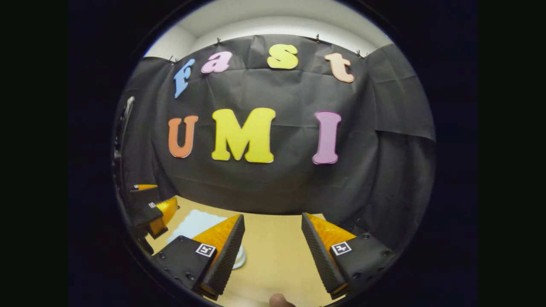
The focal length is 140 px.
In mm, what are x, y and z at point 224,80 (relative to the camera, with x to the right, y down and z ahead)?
(-284, -614, 698)

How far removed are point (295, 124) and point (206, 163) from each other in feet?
1.898

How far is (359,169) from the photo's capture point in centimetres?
75.3

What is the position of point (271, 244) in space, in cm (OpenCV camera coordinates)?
(1.1, 42.7, 58.1)

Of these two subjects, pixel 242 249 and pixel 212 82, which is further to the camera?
pixel 212 82

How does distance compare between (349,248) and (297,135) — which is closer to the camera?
(349,248)

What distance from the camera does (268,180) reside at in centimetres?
76.1

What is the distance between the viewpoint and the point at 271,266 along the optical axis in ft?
1.418

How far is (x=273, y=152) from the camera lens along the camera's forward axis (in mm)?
737

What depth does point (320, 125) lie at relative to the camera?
684 millimetres

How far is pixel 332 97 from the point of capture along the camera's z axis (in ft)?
2.161

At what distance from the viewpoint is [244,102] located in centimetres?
70.8

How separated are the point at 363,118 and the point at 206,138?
99.5 centimetres

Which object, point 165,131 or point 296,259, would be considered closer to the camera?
point 296,259

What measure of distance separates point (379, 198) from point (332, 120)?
2.282 feet

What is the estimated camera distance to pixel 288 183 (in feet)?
2.497

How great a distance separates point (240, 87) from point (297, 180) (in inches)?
27.74

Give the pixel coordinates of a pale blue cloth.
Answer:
(192, 224)
